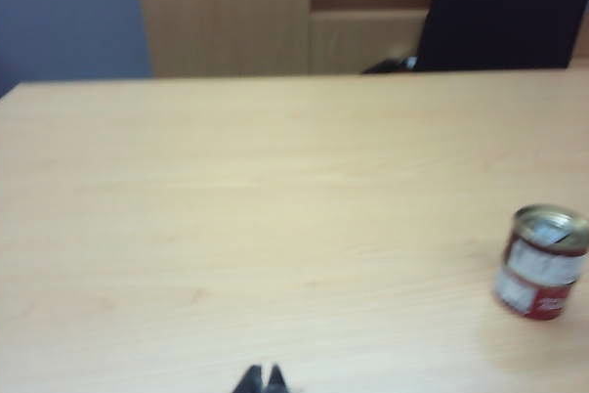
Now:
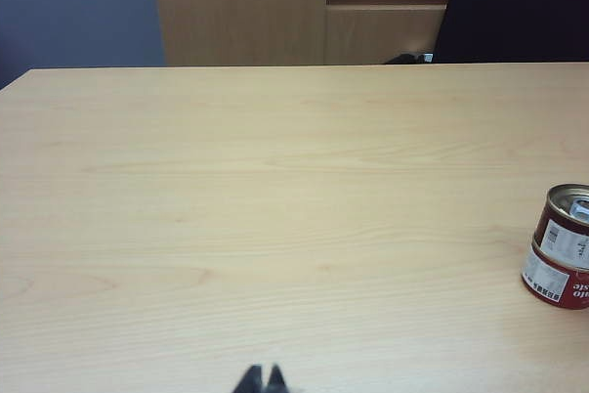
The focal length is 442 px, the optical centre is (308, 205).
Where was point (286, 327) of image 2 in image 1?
[276, 343]
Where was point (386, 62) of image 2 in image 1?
[370, 68]
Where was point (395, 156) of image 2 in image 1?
[378, 171]
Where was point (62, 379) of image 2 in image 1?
out of view
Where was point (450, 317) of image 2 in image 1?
[428, 330]
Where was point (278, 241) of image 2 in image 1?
[268, 259]
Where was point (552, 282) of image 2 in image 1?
[520, 296]
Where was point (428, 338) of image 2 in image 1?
[407, 351]
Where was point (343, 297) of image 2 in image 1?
[329, 313]
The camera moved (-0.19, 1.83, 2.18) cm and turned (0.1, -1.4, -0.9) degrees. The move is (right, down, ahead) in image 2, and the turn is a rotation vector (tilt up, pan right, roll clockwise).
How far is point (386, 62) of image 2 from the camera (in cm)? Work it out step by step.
Match in image 1: (370, 68)
Lens distortion: small
Without the rotation = (370, 68) rotated by (-0.1, 1.4, 0.9) degrees = (383, 69)
Disparity in y = 69 - 62 = 7 px, too small to triangulate
Depth: about 157.7 cm
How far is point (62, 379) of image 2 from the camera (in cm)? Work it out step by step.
Match in image 1: out of view, so can't triangulate
Depth: about 26.4 cm
